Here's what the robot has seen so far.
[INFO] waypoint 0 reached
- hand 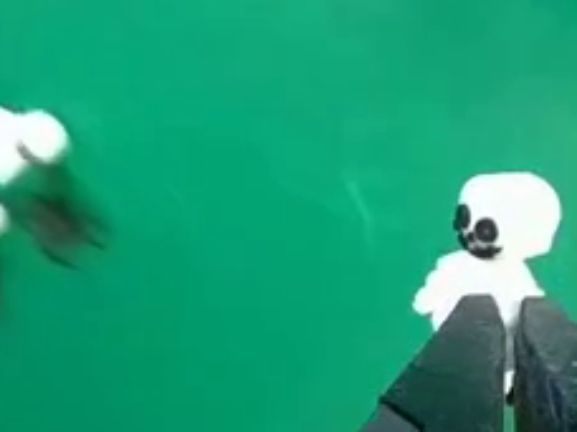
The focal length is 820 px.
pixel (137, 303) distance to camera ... 27.5cm
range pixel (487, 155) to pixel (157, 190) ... 10.0cm
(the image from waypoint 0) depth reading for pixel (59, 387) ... 30.2cm
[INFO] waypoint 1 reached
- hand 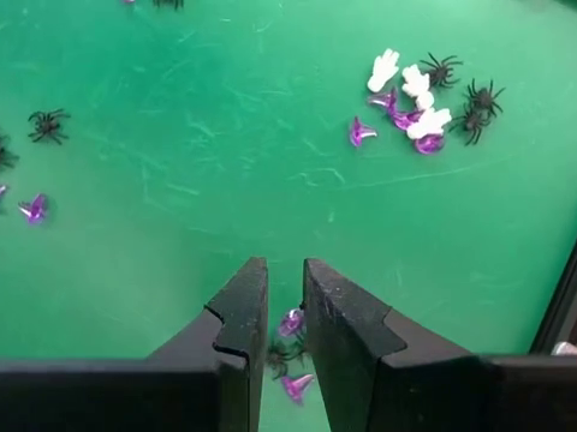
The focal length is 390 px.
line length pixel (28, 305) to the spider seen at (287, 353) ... 19.2cm
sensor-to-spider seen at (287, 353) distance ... 28.5cm
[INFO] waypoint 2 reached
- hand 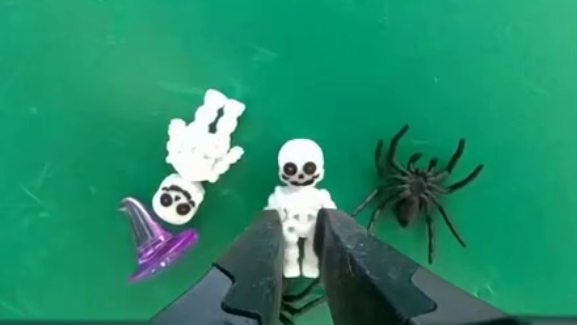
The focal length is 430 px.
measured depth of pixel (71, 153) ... 11.4cm
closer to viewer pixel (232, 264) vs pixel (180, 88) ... Pixel (232, 264)
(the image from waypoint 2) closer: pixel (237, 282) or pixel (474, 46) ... Pixel (237, 282)
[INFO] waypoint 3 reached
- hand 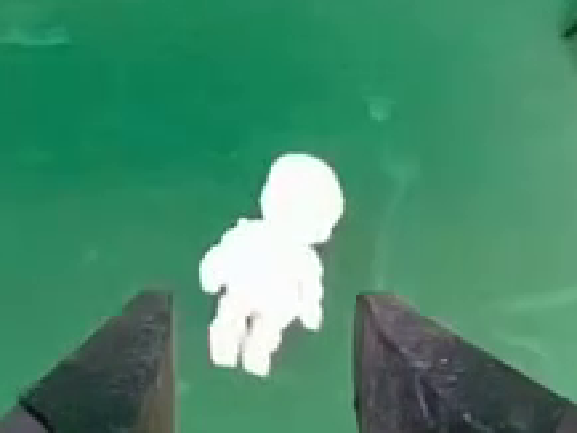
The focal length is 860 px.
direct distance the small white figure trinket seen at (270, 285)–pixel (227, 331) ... 1.1cm
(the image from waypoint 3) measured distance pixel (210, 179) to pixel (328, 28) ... 3.0cm
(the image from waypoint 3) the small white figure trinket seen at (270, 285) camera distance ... 14.7cm
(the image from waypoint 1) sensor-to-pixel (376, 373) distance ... 6.1cm
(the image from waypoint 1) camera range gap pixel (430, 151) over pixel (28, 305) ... 5.0cm
